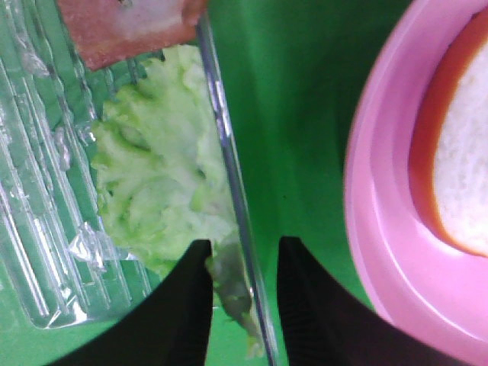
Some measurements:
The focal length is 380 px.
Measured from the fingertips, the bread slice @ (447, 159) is 82 mm away.
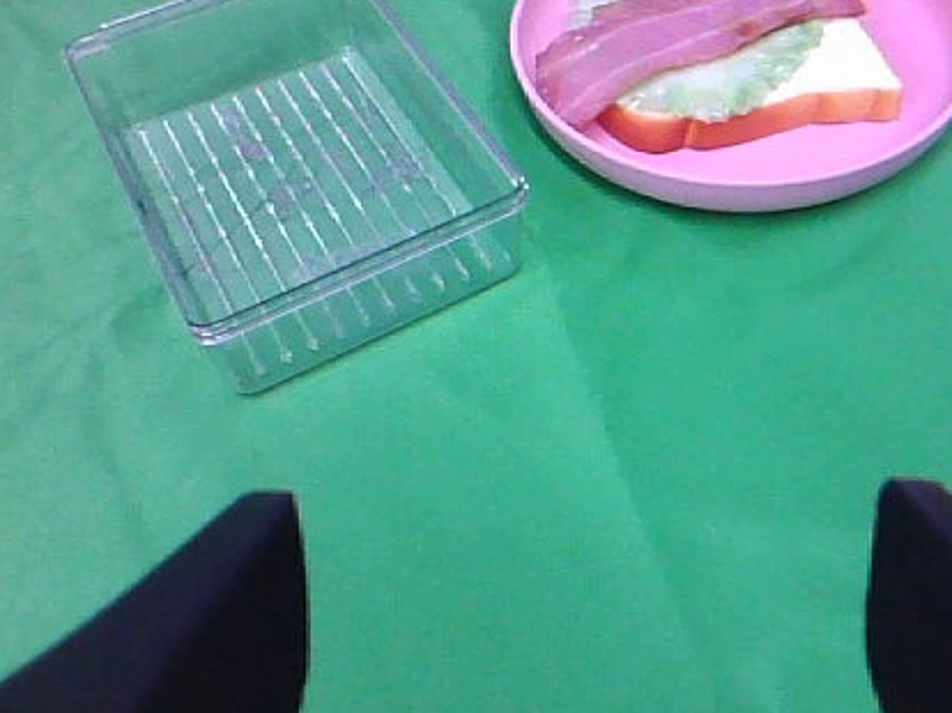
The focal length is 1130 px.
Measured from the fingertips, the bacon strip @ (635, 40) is 413 mm away.
